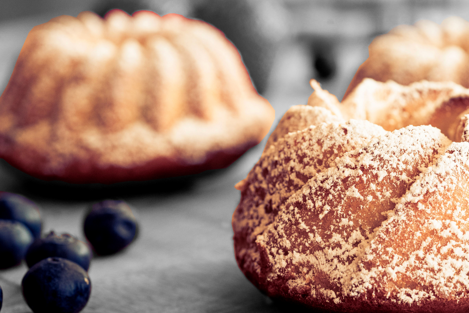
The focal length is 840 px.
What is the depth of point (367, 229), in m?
0.176
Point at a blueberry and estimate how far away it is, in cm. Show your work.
Location: (59, 249)
Endpoints: (28, 248), (92, 253)
Size in the image = sqrt((92 - 28)^2 + (253 - 248)^2) = 64 px
Actual size ≈ 1.6 cm
Distance from the camera = focal length * actual size / size in the image = 840 * 1.6 / 64 = 21.0 cm
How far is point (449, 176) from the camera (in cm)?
17.5
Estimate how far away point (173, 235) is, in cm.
25.1
